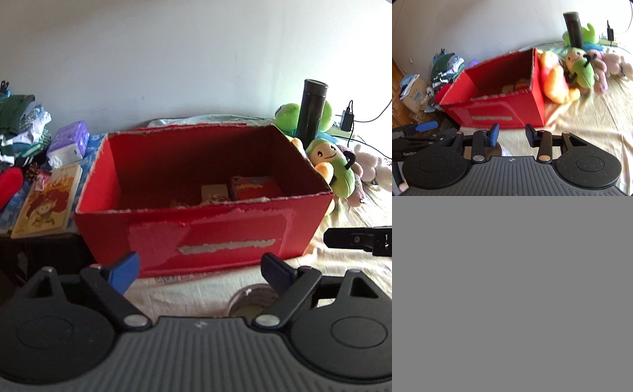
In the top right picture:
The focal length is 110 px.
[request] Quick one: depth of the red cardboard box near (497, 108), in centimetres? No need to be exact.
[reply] 24 centimetres.
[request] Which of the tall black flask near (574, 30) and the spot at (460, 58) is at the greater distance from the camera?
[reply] The spot at (460, 58).
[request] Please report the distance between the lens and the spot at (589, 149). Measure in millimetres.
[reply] 56 millimetres.
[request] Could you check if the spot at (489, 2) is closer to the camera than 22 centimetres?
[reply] No.
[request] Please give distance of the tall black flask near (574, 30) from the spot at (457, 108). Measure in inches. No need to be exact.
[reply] 18 inches.
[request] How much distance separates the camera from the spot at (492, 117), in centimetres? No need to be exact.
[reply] 27 centimetres.
